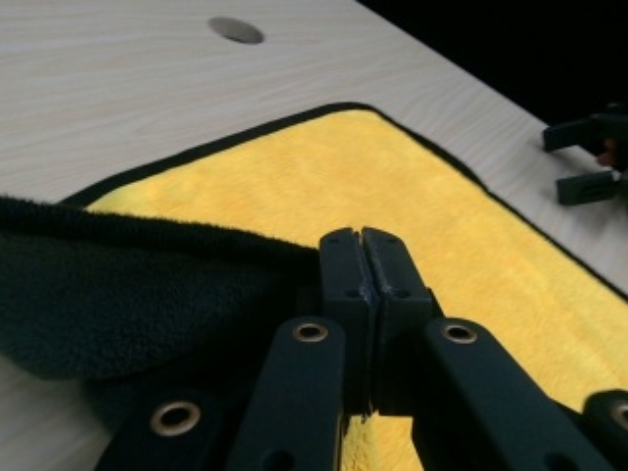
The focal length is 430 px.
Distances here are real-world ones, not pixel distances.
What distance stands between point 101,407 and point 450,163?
29.1 cm

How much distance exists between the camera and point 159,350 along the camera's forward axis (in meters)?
0.127

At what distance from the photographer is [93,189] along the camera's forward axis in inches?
8.00

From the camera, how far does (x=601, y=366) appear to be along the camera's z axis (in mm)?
236

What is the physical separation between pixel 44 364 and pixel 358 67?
1.211 feet

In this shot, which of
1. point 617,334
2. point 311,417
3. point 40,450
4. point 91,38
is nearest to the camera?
point 311,417

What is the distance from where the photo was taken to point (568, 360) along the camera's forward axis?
9.08 inches

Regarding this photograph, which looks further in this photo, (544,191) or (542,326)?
(544,191)

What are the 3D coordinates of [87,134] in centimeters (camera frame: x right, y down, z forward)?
(-12.1, -5.4, 22.7)

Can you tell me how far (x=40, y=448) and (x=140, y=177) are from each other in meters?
0.130

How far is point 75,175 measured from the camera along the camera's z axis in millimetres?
205

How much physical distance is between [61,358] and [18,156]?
131 mm

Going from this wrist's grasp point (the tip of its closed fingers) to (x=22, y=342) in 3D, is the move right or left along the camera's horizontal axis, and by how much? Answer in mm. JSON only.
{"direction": "left", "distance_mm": 92}

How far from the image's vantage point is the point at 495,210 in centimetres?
31.1

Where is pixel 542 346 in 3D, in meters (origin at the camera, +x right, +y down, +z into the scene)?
(0.125, 0.061, 0.231)

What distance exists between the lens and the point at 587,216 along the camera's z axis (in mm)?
354

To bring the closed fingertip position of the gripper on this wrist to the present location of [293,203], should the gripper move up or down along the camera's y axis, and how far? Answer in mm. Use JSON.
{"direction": "up", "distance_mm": 26}

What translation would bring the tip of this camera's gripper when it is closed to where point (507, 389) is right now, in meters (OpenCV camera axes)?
(0.015, 0.014, -0.056)

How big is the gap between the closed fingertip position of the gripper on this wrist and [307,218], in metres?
0.126

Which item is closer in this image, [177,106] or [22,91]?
[22,91]

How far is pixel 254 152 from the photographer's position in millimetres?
264

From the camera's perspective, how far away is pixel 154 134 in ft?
0.804

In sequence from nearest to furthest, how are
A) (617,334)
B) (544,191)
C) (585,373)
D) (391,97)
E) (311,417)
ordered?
(311,417), (585,373), (617,334), (544,191), (391,97)

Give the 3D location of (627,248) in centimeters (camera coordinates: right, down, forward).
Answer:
(25.4, 1.0, 33.9)

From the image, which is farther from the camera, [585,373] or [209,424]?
[585,373]

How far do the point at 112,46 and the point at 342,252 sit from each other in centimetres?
27.6

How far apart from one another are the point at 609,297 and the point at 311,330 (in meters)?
0.293
